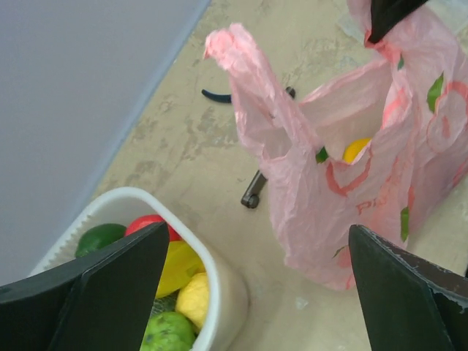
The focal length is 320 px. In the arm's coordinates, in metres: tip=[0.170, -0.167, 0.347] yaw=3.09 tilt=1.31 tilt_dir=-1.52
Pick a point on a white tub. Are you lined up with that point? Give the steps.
White tub: pixel (126, 202)
Where the gripper would land if it went straight down: (352, 294)
Error right in the image: about -0.296 m
Error up in the image: about 0.124 m
Image right, in the arm's axes = (cos(yaw), sin(yaw)) = (cos(3.09), sin(3.09)) = (-0.999, 0.052)
Image up, in the arm's axes = (-sin(yaw), cos(yaw)) = (-0.052, -0.999)
Move = error right * image right + error up * image up = -0.296 * (-0.999, 0.052) + 0.124 * (-0.052, -0.999) = (0.289, -0.139) m
New position = tip + move = (0.170, -0.167) + (0.289, -0.139) = (0.459, -0.306) m
Distance to move = sqrt(0.289^2 + (-0.139)^2) = 0.321 m
Lined up (within 0.02 m)? 0.321 >= 0.02, so no
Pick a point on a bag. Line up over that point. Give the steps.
Bag: pixel (407, 102)
Where the gripper would land if it went straight down: (352, 294)
Error right in the image: about 0.092 m
Error up in the image: about 0.142 m
Image right, in the arm's axes = (cos(yaw), sin(yaw)) = (cos(3.09), sin(3.09)) = (-0.999, 0.052)
Image up, in the arm's axes = (-sin(yaw), cos(yaw)) = (-0.052, -0.999)
Move = error right * image right + error up * image up = 0.092 * (-0.999, 0.052) + 0.142 * (-0.052, -0.999) = (-0.099, -0.137) m
New position = tip + move = (0.170, -0.167) + (-0.099, -0.137) = (0.071, -0.304) m
Distance to move = sqrt((-0.099)^2 + (-0.137)^2) = 0.169 m
Lined up before moving (within 0.02 m)? 0.169 >= 0.02, so no
